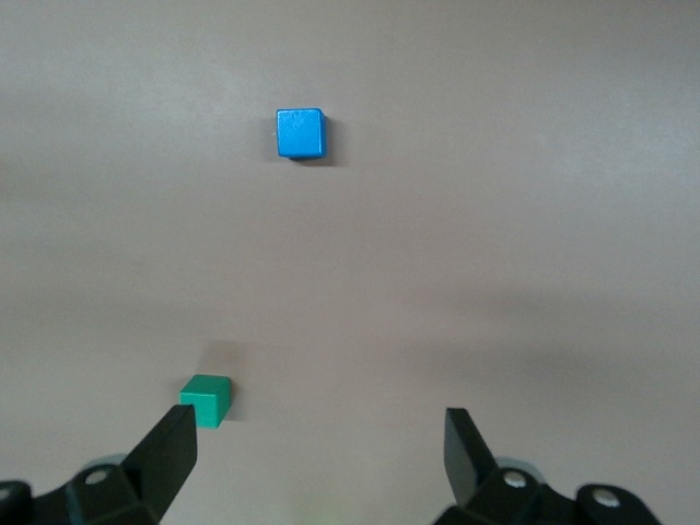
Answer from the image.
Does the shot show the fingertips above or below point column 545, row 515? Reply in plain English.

The fingertips appear above point column 545, row 515 in the shot.

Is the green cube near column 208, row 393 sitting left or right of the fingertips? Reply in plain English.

Relative to the end effector, the green cube near column 208, row 393 falls on the left.

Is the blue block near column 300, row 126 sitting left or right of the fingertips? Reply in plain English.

Relative to the end effector, the blue block near column 300, row 126 falls on the left.

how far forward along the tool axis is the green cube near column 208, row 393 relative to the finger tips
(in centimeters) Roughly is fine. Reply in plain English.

Ignoring sideways offset, the green cube near column 208, row 393 is ahead of the fingertips along the tool axis by 37 centimeters.

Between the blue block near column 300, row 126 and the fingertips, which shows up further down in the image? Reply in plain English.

The fingertips are further down in the image.

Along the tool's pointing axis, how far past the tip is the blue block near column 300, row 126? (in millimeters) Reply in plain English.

The forward distance from the fingertips along the gripper's axis to the blue block near column 300, row 126 is 320 millimeters.

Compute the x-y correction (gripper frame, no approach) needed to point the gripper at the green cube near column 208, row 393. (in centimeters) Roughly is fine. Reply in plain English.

Aligning the claw with the green cube near column 208, row 393 in gripper coordinates takes 17 centimeters left and 15 centimeters down.

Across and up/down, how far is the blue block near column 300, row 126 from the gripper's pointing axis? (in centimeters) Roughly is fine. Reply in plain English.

The sideways and vertical offset from the gripper's axis to the blue block near column 300, row 126 is 4 centimeters left and 17 centimeters up.

